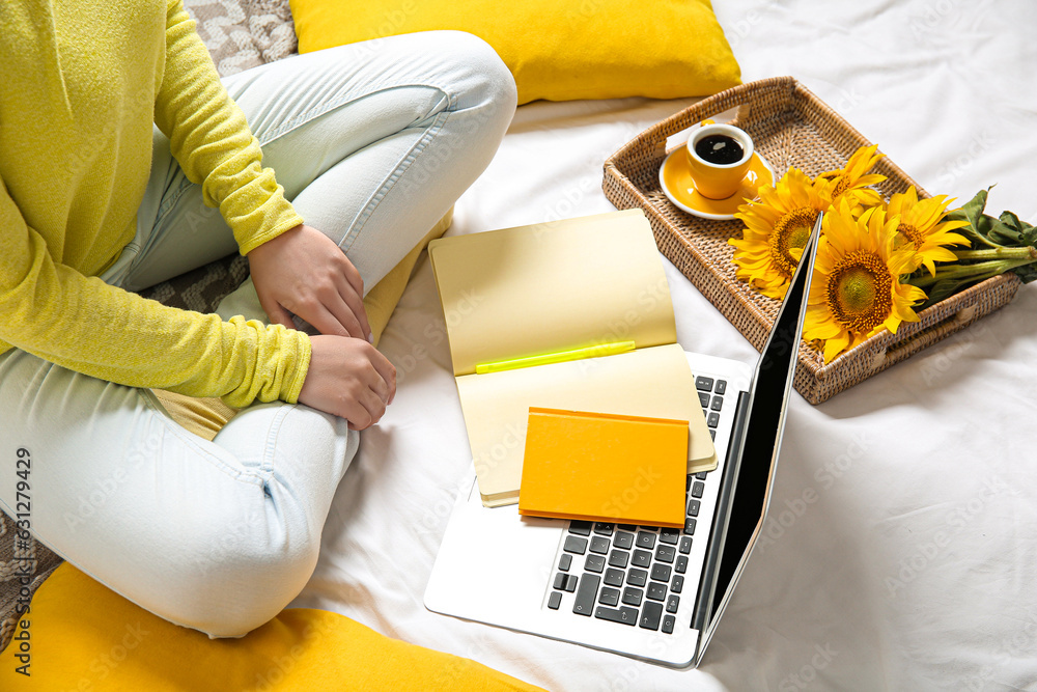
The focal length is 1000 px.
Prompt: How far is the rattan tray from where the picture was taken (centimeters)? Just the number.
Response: 97.7

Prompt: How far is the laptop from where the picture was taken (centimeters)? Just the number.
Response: 80.1

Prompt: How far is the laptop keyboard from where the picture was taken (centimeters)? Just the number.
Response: 80.3

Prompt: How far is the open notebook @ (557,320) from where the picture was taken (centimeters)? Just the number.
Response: 89.3

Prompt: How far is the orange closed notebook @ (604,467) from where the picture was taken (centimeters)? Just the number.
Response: 82.5

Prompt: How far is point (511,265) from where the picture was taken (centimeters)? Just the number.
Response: 91.6

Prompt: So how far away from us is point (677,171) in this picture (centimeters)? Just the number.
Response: 101.5

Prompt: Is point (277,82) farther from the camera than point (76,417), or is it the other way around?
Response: point (277,82)

